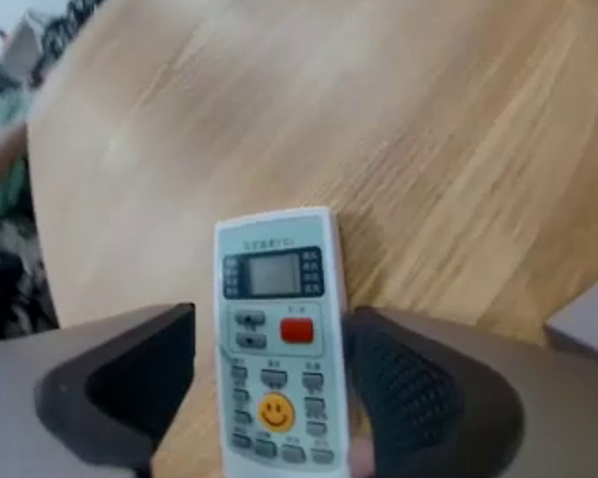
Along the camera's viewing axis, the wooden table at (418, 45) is 0.085 meters out.
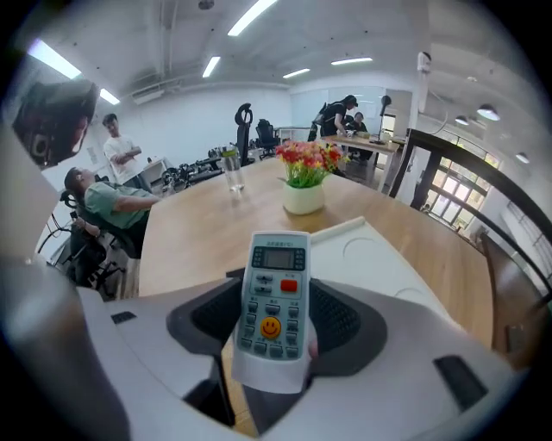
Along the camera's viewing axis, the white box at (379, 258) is 0.157 meters out.
